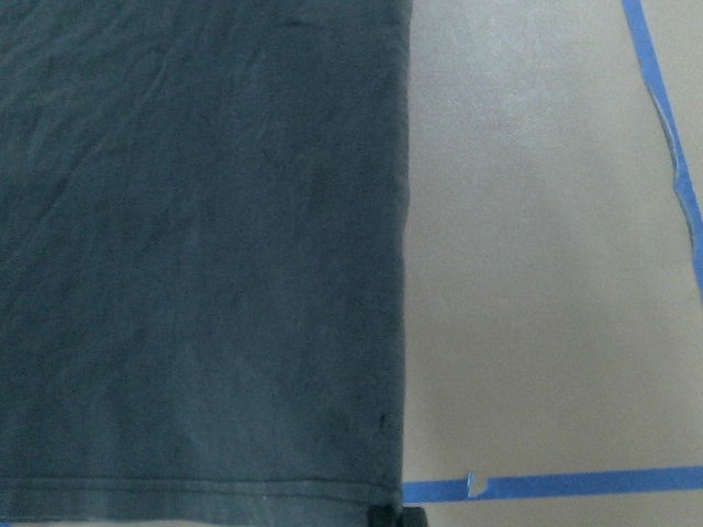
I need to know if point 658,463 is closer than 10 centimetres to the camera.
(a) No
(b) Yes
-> a
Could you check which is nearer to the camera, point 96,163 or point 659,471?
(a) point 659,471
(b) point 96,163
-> a
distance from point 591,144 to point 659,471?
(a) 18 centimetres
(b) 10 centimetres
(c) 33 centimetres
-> a
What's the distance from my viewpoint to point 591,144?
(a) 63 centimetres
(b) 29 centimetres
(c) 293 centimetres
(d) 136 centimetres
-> b
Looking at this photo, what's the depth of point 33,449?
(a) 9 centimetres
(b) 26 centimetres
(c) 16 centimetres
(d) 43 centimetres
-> b
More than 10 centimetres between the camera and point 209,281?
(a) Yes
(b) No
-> a
